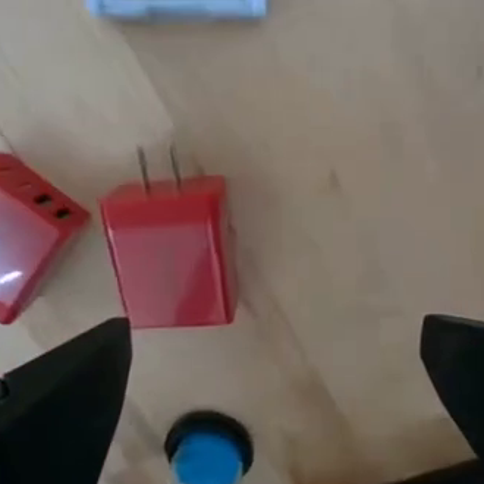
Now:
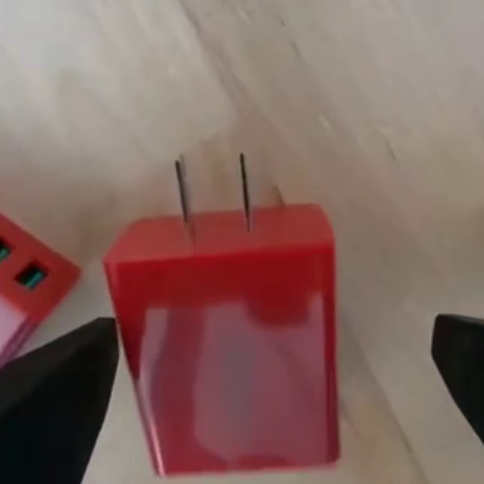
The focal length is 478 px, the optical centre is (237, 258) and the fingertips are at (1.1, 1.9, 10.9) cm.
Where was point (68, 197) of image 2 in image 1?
[81, 169]
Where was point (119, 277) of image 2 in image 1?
[108, 214]
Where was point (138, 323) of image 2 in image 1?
[118, 238]
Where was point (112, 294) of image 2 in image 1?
[104, 222]
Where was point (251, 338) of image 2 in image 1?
[178, 247]
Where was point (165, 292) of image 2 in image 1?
[130, 219]
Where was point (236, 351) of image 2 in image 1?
[170, 254]
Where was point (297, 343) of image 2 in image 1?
[201, 250]
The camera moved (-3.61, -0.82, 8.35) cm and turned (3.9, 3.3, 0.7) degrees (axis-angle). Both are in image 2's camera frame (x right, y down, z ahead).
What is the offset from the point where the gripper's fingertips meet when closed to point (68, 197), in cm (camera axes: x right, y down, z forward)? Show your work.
In image 1: (81, 169)
Lens distortion: small
Without the rotation = (81, 169) rotated by (-3.9, -3.3, -0.7) degrees = (51, 203)
Shift in x = 51 - 68 = -17 px
Pixels from centre = 51 - 237 = -186 px
Depth = (focal length × move right - pixels from centre × move ahead) / shift = (478 × (-3.61) - (-186) × 8.35) / (-17) = (-1725.58 - (-1553.1)) / (-17) = -172.48 / (-17) = 10.1 cm
Right of the camera = (x - centre x) × depth / focal length = (68 - 237) × 10.1 / 478 = -3.6 cm
Down from the camera = (y - centre y) × depth / focal length = (197 - 258) × 10.1 / 478 = -1.3 cm
Offset = (right, down, depth) - fingertips = (-3.6, -1.3, 10.1) - (1.1, 1.9, 10.9) = (-4.7, -3.2, -0.8) cm
Would closing now pinch that exact spot? no
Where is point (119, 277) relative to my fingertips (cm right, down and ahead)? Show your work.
In image 1: (108, 214)
Lens distortion: small
Without the rotation = (108, 214) rotated by (-3.9, -3.3, -0.7) degrees = (78, 248)
Shift in x = 78 - 119 = -41 px
Pixels from centre = 78 - 237 = -159 px
Depth = (focal length × move right - pixels from centre × move ahead) / shift = (478 × (-3.61) - (-159) × 8.35) / (-41) = (-1725.58 - (-1327.65)) / (-41) = -397.93 / (-41) = 9.7 cm
Right of the camera = (x - centre x) × depth / focal length = (119 - 237) × 9.7 / 478 = -2.4 cm
Down from the camera = (y - centre y) × depth / focal length = (277 - 258) × 9.7 / 478 = 0.4 cm
Offset = (right, down, depth) - fingertips = (-2.4, 0.4, 9.7) - (1.1, 1.9, 10.9) = (-3.5, -1.5, -1.2) cm
Would closing now pinch that exact spot? maybe
